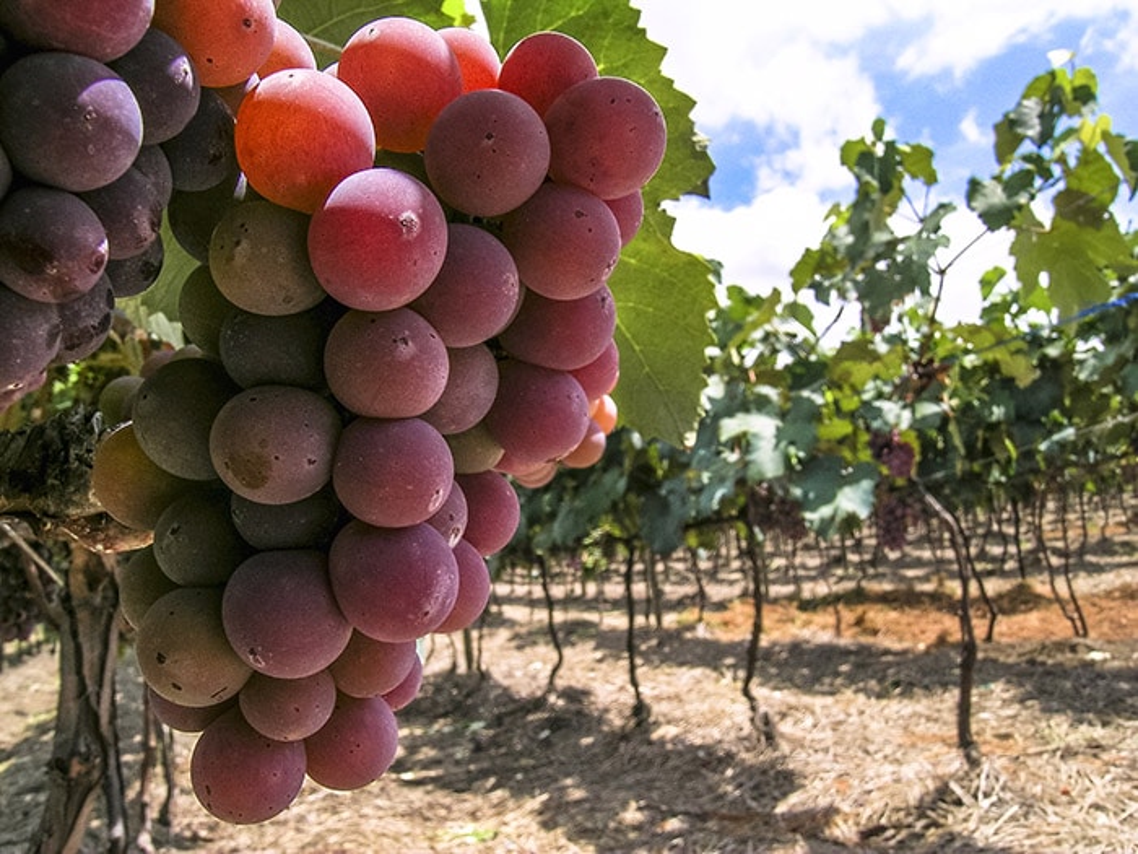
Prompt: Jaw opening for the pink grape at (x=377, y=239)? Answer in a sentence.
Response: The estimated width of the pink grape at (x=377, y=239) is 22 millimetres.

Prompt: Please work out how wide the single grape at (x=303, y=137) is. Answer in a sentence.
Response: A grasp on the single grape at (x=303, y=137) requires a jaw opening of about 22 millimetres.

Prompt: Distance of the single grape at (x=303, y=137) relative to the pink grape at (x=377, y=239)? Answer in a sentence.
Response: The estimated distance from the single grape at (x=303, y=137) to the pink grape at (x=377, y=239) is 21 millimetres.

